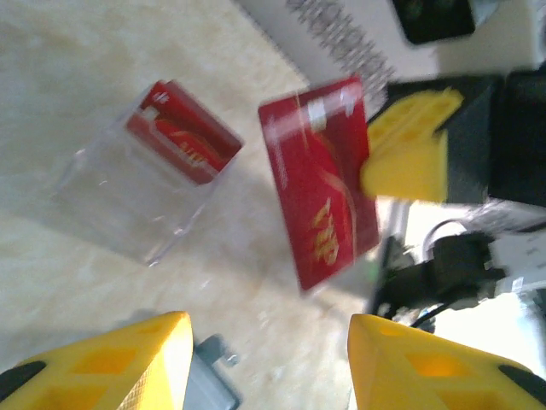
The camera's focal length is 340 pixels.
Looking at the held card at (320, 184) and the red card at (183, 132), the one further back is the red card.
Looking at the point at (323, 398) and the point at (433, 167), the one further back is the point at (323, 398).
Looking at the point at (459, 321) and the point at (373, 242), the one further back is the point at (459, 321).
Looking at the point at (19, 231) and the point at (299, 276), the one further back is the point at (19, 231).
